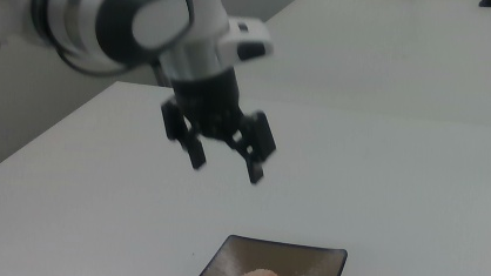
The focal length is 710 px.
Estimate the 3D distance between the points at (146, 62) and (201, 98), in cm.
11.2
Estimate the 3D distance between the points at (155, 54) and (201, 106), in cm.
12.7
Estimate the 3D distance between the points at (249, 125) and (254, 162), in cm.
6.2
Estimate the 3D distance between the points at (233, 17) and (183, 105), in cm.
11.9
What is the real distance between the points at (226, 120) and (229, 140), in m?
0.026
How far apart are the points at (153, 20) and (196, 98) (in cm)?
14.8
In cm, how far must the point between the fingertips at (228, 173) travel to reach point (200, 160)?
4.4
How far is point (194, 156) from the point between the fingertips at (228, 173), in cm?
4.9
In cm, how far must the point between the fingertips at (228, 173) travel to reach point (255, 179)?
5.1
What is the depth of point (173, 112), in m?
0.899
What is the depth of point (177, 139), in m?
0.927
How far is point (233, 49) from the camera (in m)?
0.800
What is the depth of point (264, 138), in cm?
86.2
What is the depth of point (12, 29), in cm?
70.7
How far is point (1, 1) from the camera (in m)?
0.688
